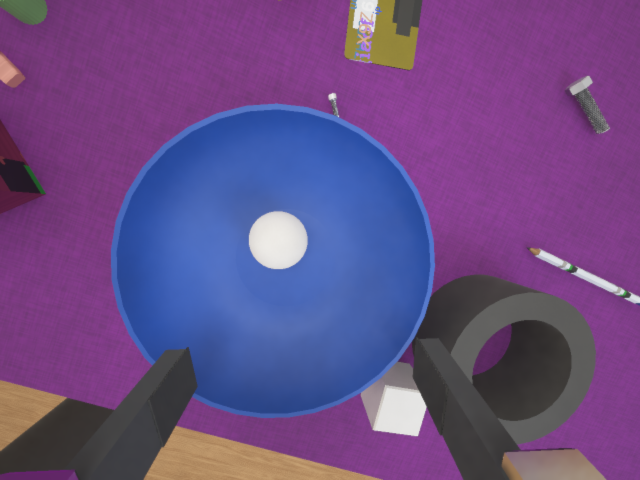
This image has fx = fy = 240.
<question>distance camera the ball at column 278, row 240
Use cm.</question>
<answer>14.3 centimetres</answer>
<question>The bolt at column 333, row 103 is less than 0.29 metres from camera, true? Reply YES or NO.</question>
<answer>YES</answer>
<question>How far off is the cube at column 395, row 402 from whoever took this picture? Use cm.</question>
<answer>17.2 centimetres</answer>
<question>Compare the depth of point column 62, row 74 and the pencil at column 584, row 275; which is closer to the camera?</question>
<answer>point column 62, row 74</answer>
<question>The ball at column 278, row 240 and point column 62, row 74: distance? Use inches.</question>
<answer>7.4 inches</answer>
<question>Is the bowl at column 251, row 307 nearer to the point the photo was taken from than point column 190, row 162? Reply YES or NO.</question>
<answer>NO</answer>
